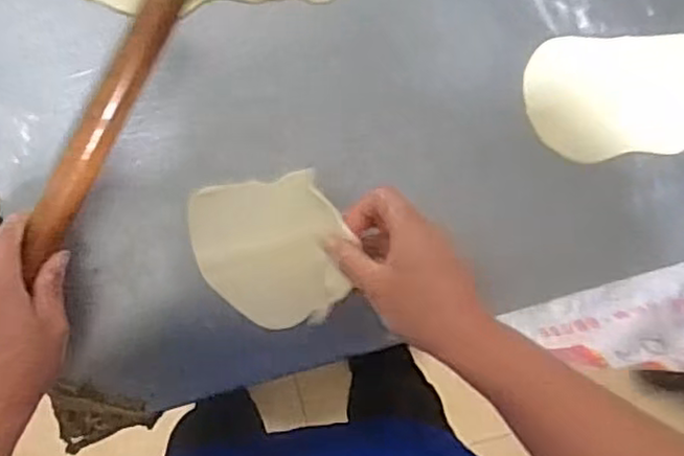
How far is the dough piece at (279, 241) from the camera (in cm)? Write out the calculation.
Edge pixels: (189, 236), (352, 236)
Real size ≈ 13.0 cm
Size in the image = 352 - 189 = 163 px
Focal length ≈ 700 px
Depth = focal length × real size / size in the image = 700 × 13.0 / 163 = 55.8 cm
